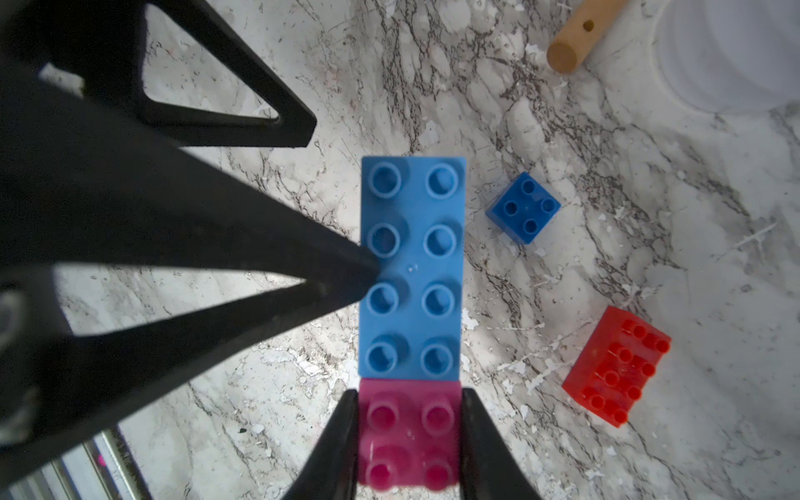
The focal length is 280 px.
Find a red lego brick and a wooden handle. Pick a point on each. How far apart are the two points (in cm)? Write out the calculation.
Red lego brick: at (623, 351), depth ≈ 17.5 cm
Wooden handle: at (590, 21), depth ≈ 16.7 cm
Gap across the image ≈ 18.8 cm
Depth gap = 17.5 − 16.7 = 0.8 cm
Distance = √(gap across the image² + depth gap²) = √(18.8² + 0.8²) = 18.8 cm
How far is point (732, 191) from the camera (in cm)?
18.9
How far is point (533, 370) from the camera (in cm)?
19.8
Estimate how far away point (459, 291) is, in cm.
8.0
